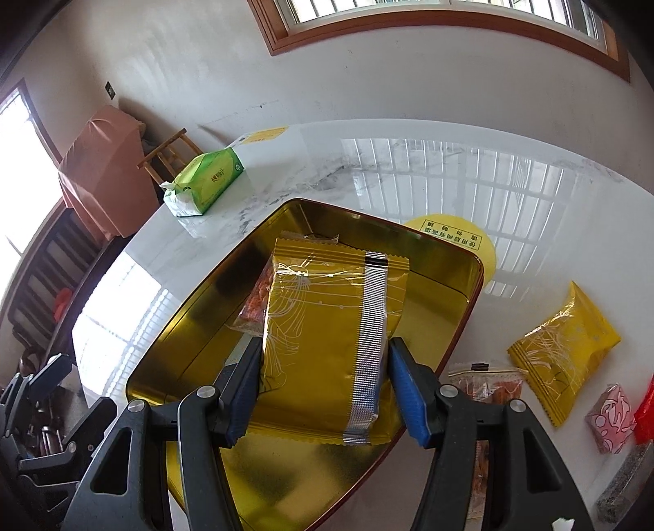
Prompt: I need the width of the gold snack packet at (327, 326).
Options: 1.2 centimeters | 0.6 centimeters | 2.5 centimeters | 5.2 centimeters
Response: 5.2 centimeters

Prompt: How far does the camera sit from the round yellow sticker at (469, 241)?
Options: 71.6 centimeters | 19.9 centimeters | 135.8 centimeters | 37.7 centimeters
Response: 19.9 centimeters

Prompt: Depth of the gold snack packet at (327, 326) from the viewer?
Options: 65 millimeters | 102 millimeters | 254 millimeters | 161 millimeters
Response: 102 millimeters

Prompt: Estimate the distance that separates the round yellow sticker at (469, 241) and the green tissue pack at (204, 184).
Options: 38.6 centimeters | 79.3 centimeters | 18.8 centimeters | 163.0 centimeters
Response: 38.6 centimeters

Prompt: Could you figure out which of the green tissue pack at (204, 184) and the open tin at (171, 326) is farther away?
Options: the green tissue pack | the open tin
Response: the green tissue pack

